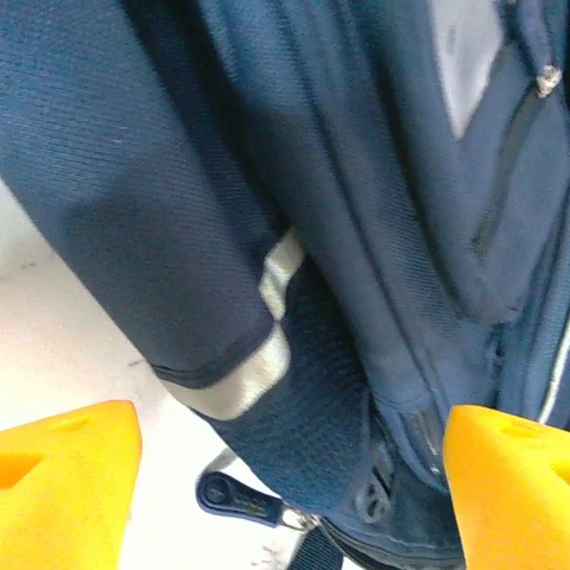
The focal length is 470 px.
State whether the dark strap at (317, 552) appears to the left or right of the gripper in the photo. right
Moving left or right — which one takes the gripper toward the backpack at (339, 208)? right
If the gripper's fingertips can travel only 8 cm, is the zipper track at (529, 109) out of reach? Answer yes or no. yes
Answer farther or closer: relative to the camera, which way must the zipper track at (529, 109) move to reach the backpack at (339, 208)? closer
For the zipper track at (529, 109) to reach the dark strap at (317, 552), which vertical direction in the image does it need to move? down
